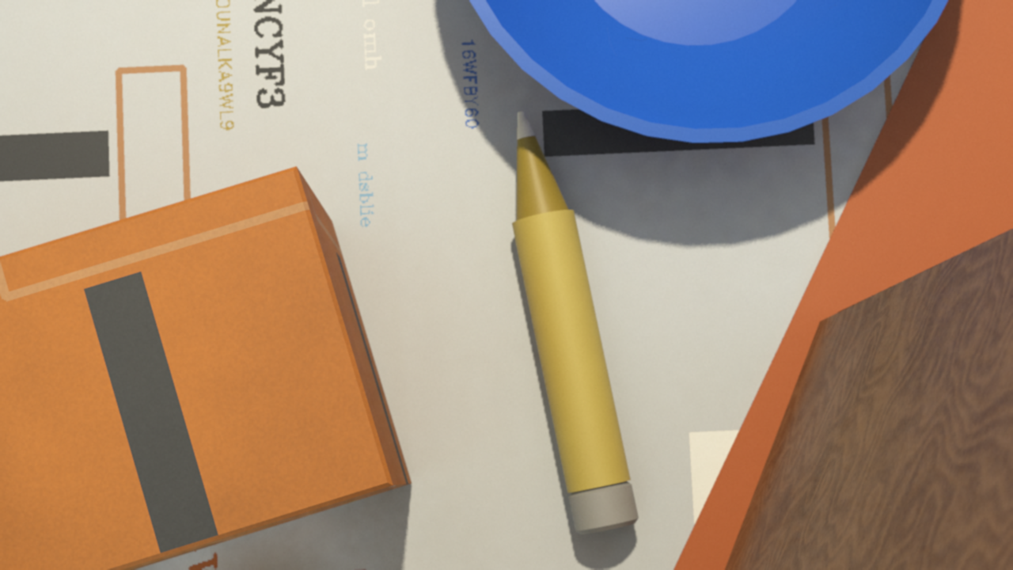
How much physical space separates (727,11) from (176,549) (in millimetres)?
182

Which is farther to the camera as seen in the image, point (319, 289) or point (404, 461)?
point (404, 461)

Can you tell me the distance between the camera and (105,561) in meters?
0.359

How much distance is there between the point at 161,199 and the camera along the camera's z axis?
0.448 meters

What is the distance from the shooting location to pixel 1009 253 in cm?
27.4

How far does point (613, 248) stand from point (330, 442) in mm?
110

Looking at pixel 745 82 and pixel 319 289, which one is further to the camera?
pixel 745 82

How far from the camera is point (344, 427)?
36.1 cm

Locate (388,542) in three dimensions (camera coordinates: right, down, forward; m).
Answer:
(-0.027, 0.058, 0.441)

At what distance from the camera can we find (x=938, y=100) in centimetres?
45.0

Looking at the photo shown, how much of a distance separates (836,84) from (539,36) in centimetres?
6.6

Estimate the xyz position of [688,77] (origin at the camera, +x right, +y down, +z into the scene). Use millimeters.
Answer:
(41, -47, 441)

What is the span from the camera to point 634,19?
0.449 m

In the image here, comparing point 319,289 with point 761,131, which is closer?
point 319,289

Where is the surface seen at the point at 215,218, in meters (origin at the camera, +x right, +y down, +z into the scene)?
(-0.055, -0.013, 0.365)

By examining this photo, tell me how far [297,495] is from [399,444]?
0.259ft

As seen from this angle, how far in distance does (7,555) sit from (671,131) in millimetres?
163

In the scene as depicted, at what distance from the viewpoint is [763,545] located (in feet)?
1.298

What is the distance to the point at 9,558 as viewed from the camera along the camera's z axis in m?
0.359

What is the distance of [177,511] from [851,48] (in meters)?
0.182

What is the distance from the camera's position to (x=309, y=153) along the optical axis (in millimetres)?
449

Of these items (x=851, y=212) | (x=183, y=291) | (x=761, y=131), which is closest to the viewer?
(x=183, y=291)

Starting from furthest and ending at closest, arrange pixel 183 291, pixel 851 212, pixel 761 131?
pixel 851 212
pixel 761 131
pixel 183 291
